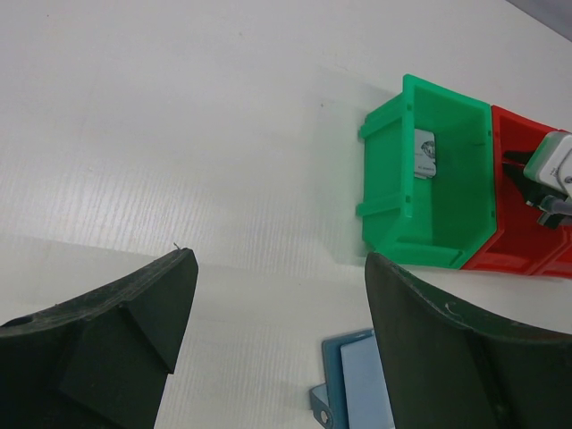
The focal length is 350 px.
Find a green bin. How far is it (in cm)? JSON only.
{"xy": [433, 221], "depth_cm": 41.7}
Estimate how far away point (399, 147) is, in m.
0.327
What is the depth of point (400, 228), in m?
0.316
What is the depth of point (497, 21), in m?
0.529
